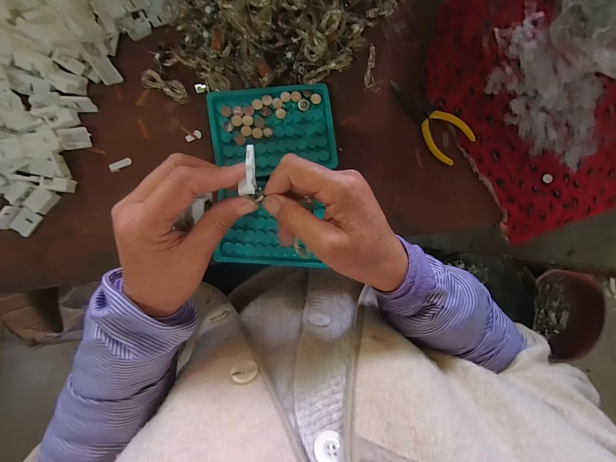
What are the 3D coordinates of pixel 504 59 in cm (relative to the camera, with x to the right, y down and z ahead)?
(24.9, -21.8, 35.7)

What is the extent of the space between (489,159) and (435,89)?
0.11m

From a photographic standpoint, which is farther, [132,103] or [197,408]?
[132,103]

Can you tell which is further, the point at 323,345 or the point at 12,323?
the point at 12,323

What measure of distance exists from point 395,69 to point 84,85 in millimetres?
352

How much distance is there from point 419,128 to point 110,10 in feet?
1.19

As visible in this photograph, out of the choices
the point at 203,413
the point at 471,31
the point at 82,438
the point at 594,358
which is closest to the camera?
the point at 203,413

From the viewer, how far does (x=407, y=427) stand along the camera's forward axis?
19.6cm

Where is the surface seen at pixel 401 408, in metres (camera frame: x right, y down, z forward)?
(0.068, 0.129, 0.206)

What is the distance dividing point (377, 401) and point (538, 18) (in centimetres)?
49.0

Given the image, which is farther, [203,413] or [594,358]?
[594,358]

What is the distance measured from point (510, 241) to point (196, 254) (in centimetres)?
40.0

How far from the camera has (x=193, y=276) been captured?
0.22 metres

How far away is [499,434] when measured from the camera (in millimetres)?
200

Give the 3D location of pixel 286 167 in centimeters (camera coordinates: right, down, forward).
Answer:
(-1.6, -4.6, 20.4)

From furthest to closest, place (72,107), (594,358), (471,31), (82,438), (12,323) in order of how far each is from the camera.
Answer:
(594,358), (12,323), (471,31), (72,107), (82,438)

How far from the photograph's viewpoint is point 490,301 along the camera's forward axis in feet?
0.92

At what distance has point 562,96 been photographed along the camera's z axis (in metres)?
0.36

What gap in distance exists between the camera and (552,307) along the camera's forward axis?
117.6 cm

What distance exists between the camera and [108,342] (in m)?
0.21

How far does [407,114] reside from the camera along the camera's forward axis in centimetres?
34.8

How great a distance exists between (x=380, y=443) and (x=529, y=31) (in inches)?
19.34

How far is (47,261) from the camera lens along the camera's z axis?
12.20 inches
